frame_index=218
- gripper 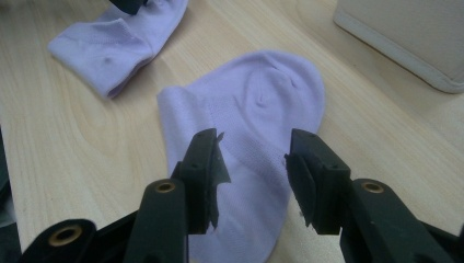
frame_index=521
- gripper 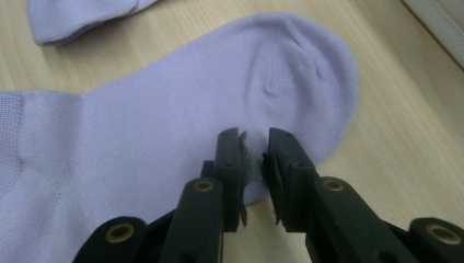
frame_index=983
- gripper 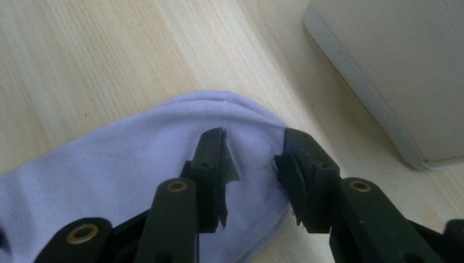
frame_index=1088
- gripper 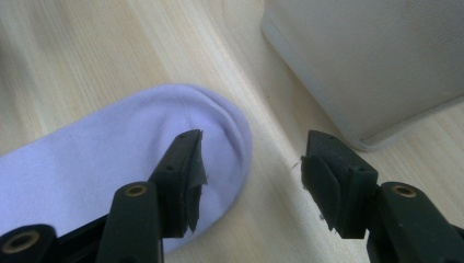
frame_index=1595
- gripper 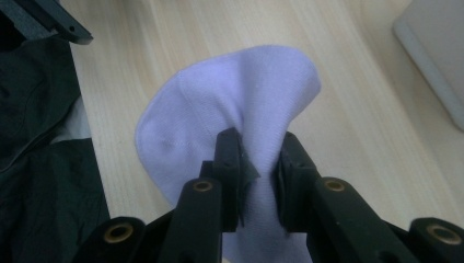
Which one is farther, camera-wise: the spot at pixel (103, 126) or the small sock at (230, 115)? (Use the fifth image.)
the spot at pixel (103, 126)
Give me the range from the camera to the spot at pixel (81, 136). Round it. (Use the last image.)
11 inches
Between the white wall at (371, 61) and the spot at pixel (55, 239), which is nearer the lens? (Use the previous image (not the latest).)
the spot at pixel (55, 239)
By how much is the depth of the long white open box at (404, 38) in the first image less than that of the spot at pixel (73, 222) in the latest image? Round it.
3 inches
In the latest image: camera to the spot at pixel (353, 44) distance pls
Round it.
8 inches
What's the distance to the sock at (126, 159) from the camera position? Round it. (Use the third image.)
4 inches
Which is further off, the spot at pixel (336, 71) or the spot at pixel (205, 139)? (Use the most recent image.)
the spot at pixel (336, 71)
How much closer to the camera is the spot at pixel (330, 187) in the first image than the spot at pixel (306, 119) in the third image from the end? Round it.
2 inches
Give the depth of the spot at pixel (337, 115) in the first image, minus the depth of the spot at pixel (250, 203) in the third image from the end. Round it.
2 inches
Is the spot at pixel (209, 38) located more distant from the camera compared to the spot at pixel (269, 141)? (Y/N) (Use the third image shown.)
Y
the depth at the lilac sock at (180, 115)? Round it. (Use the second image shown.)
5 inches
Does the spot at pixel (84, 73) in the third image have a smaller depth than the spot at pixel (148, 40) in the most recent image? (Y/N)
Y
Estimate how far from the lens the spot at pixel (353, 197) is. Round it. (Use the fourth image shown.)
3 inches
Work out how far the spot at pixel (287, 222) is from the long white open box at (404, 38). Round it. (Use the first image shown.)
6 inches
